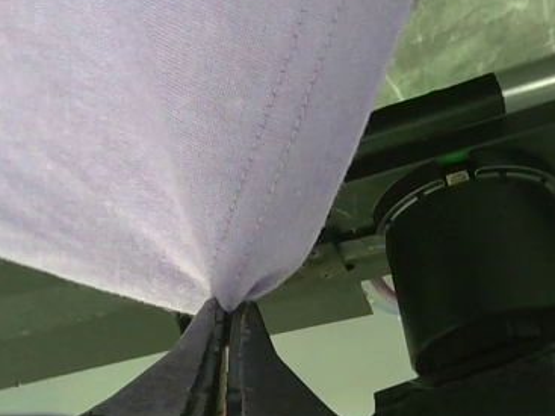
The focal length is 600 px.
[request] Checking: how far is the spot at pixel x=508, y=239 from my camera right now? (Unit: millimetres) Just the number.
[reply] 185
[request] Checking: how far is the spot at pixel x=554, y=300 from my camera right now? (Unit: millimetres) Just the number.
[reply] 174
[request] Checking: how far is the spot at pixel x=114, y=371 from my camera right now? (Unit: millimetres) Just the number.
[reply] 341
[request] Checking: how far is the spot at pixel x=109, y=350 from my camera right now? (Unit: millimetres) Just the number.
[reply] 317
